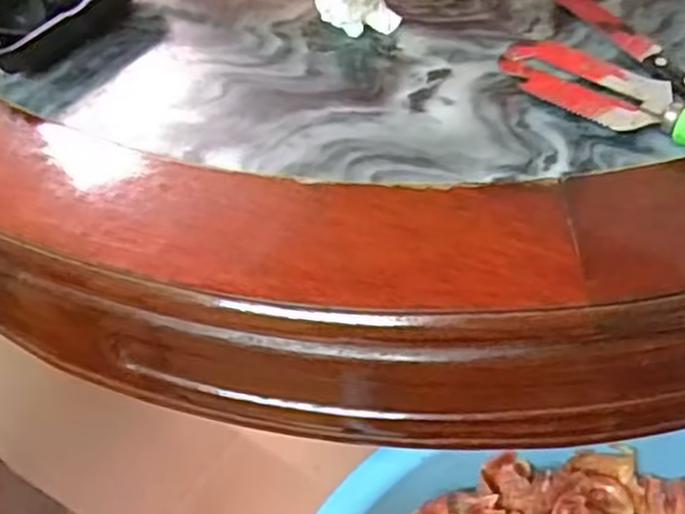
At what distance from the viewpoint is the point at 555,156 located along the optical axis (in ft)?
1.265

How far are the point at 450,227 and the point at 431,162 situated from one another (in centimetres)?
4.5

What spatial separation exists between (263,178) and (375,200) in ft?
0.210

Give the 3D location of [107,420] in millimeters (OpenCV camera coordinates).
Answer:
(-421, 297, 1373)

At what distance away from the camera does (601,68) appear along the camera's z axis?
41.3 centimetres

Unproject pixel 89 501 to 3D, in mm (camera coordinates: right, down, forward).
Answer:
(-389, 379, 1171)

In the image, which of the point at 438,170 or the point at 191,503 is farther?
the point at 191,503

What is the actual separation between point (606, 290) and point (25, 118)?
34.2 centimetres

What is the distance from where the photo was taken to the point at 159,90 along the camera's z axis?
0.460m

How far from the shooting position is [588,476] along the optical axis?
1.479ft

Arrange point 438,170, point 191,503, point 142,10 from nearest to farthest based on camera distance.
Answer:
point 438,170
point 142,10
point 191,503

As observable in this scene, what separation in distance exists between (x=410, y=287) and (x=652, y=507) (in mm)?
228

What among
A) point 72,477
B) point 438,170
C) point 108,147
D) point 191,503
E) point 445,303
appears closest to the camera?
point 445,303

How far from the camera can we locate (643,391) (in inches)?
15.49

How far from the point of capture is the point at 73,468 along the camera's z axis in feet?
4.177

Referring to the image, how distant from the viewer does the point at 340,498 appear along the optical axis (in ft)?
1.412

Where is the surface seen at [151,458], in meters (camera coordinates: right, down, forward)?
(-0.316, 0.338, 1.260)

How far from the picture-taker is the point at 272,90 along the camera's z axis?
44.3cm

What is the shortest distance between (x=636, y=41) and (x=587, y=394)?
8.01 inches

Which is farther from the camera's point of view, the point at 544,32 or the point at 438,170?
the point at 544,32

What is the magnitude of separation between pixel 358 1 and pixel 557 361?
239mm

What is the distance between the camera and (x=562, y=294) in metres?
0.335

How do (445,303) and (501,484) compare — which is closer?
(445,303)
